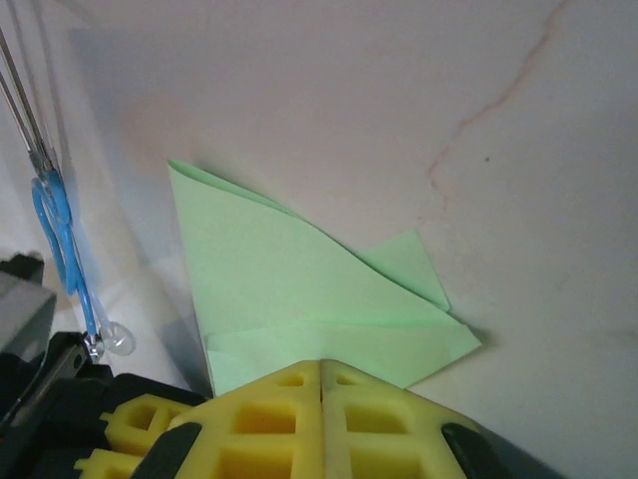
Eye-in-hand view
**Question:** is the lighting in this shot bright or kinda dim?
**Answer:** kinda dim

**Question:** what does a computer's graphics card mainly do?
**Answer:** it mainly renders the images that get shown on the screen.

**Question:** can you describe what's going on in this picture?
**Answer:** a folded sheet of light green paper lies on a pale surface, right by a gripper at the bottom edge. off to the left there's a thin metal item with blue loops, plus some dark parts in the corner. a faint reddish line runs across the surface at the upper right.

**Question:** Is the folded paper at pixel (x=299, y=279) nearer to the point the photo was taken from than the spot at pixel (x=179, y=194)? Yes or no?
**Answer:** yes

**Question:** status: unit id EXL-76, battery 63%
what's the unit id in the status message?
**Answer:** the unit id is EXL-76.

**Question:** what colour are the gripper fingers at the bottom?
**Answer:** yellow

